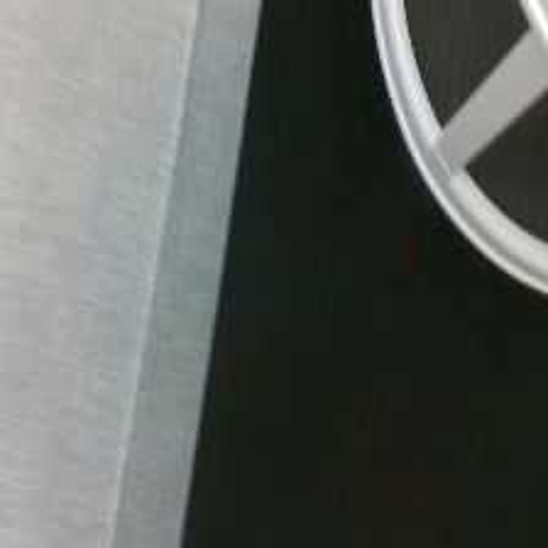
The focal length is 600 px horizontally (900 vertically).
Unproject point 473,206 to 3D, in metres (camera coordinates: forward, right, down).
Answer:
(0.398, 0.126, -0.030)

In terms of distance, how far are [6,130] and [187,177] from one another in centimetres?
11.6

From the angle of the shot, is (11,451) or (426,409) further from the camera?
(426,409)

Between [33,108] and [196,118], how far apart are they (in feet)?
0.34

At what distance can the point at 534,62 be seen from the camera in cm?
27.9

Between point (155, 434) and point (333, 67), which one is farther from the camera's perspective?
point (333, 67)

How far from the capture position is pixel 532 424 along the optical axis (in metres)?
0.42

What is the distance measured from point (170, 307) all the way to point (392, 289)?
151mm

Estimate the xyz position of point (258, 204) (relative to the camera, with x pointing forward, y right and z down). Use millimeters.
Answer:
(407, -17, -32)

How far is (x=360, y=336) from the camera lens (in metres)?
0.41

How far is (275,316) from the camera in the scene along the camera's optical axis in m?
0.40

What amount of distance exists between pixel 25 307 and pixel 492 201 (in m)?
0.31

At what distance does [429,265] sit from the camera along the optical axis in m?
0.42

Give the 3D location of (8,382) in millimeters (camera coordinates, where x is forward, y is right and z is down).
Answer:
(379, -171, 45)

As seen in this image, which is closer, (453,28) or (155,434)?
(155,434)

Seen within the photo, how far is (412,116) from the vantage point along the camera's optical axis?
1.314ft

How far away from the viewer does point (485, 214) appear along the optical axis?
0.40 meters

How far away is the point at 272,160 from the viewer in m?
0.41

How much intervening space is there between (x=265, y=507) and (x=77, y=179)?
0.617 feet

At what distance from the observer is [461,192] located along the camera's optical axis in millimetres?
398

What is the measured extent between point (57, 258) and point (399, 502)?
24.8cm
